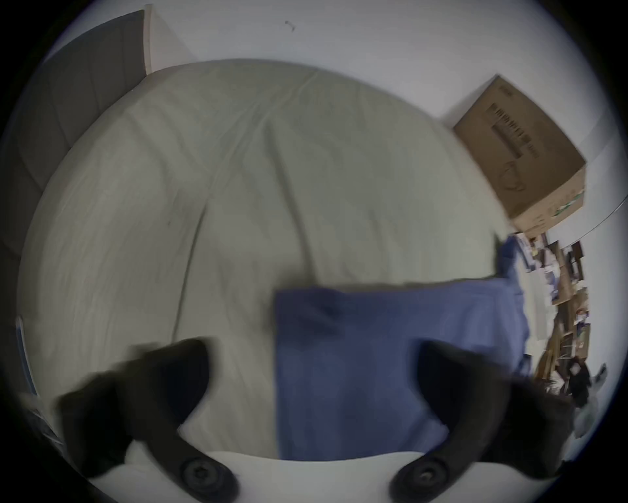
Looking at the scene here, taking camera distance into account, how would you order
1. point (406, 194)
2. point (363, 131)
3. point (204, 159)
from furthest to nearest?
point (363, 131) > point (406, 194) > point (204, 159)

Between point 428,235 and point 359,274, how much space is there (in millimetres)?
136

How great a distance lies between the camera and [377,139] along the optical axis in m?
0.290

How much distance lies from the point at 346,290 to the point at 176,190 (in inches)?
7.94

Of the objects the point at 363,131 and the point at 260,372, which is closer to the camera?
the point at 260,372

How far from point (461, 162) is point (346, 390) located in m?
0.684

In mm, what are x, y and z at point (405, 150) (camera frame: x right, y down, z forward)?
(184, -206, 309)

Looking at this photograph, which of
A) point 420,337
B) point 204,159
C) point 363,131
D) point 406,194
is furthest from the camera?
point 363,131

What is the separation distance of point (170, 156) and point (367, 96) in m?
0.522

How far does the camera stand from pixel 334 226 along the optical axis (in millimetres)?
187

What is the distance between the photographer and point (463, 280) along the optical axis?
0.221 meters

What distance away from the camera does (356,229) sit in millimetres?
194

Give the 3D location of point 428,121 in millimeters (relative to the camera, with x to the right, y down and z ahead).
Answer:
(444, -508, 512)

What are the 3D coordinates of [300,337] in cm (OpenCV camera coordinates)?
(-1.1, 6.8, 13.7)

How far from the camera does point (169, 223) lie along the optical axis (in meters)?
0.140

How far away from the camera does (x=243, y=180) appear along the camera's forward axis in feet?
0.587

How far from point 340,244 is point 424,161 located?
1.000ft

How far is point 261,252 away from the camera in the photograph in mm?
157

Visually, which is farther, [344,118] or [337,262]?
[344,118]

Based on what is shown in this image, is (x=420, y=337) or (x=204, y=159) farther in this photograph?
(x=204, y=159)

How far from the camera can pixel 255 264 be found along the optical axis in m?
0.152

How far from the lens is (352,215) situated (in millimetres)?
200

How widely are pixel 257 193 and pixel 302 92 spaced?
30.3 centimetres
